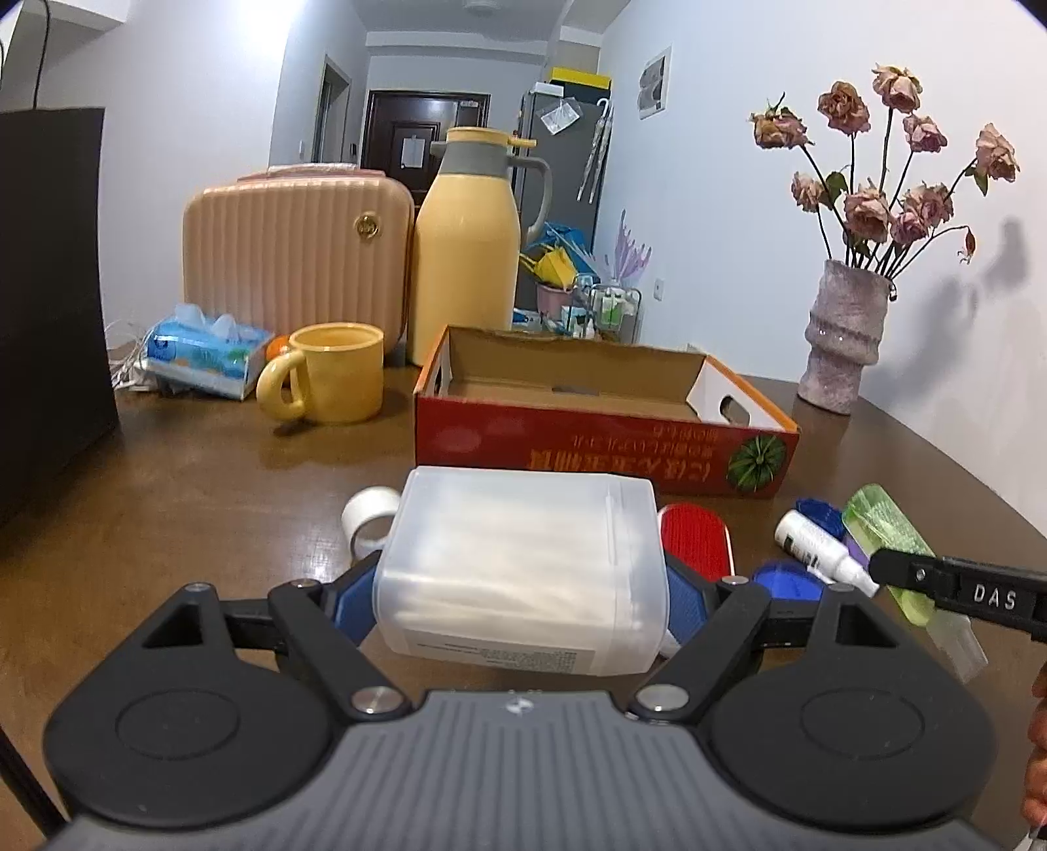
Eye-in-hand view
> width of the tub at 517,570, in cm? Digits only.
8
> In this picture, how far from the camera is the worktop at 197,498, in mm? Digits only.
308
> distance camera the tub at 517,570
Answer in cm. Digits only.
12
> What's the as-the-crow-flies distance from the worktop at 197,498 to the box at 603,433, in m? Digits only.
0.31
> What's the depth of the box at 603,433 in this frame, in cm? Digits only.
36
